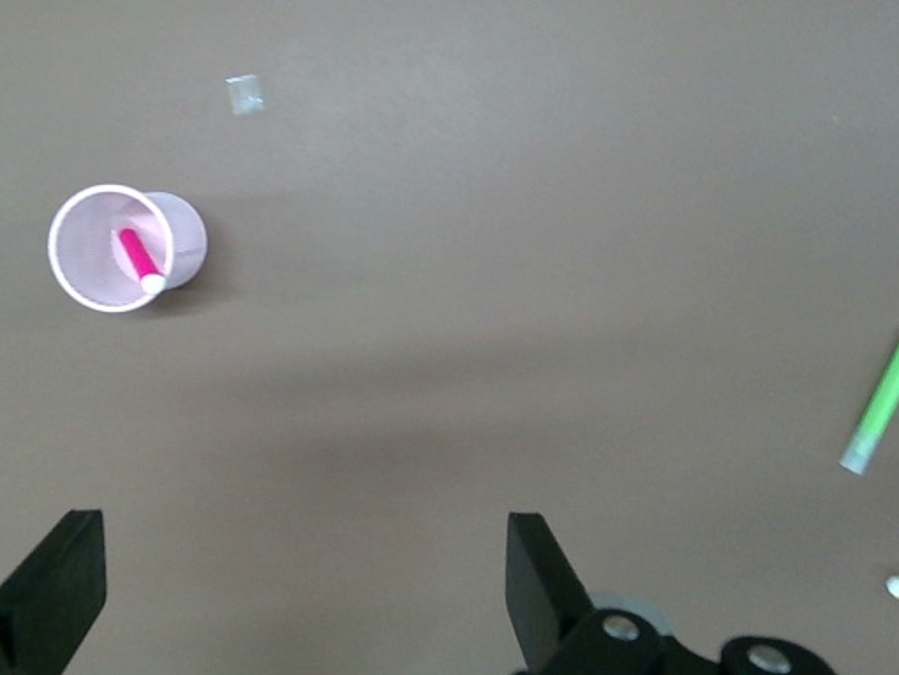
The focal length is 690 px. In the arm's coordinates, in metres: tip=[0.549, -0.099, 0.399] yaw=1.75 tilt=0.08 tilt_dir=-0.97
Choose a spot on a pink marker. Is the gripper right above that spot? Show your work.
Pink marker: pixel (152, 279)
Spot straight below the gripper: (373, 286)
Offset right in the image ≈ -0.149 m
Offset up in the image ≈ 0.021 m
Image right, in the arm's axes = (cos(yaw), sin(yaw)) = (cos(1.75), sin(1.75)) = (-0.178, 0.984)
Image up, in the arm's axes = (-sin(yaw), cos(yaw)) = (-0.984, -0.178)
Move = offset right × image right + offset up × image up = -0.149 × (-0.178, 0.984) + 0.021 × (-0.984, -0.178) = (0.006, -0.150) m
Target = tip + move = (0.549, -0.099) + (0.006, -0.150) = (0.555, -0.249) m
Length of the move = √(0.006² + (-0.150)²) = 0.150 m
Lined up (within 0.02 m)? 0.150 ≥ 0.02, so no
